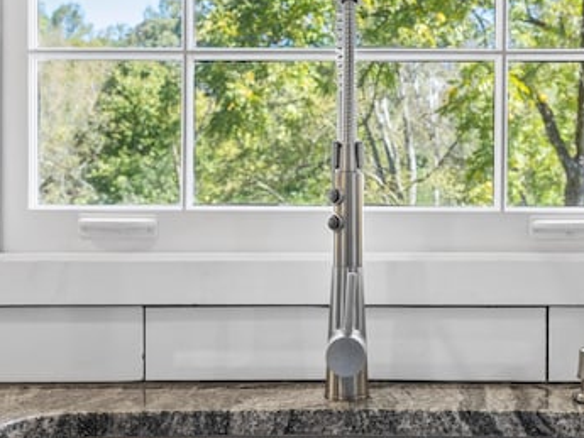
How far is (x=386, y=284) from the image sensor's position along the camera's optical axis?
1.21m

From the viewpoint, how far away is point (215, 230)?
130 cm

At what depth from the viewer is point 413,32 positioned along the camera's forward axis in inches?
51.3

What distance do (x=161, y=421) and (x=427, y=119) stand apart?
0.57 metres

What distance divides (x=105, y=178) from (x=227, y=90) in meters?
0.22

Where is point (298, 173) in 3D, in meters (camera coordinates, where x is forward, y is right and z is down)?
(1.32, 0.01, -0.07)

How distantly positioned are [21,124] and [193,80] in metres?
0.26

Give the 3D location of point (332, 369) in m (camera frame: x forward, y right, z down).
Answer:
(1.09, 0.05, 0.18)

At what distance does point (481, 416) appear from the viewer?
3.54 feet

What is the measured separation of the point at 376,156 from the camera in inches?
51.6

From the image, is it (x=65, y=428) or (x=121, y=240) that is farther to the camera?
(x=121, y=240)

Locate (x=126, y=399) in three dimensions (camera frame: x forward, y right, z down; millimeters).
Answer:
(1154, -211, 231)

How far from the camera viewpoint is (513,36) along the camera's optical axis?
129 centimetres

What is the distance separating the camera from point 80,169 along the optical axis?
1.33 m

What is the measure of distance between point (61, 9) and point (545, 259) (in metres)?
0.79

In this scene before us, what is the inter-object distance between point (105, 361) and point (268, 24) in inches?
21.0

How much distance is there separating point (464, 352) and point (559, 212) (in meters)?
0.25

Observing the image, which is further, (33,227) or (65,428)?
(33,227)

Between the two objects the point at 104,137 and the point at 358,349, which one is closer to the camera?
the point at 358,349

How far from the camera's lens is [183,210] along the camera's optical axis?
1297 mm

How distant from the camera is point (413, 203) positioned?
1305mm
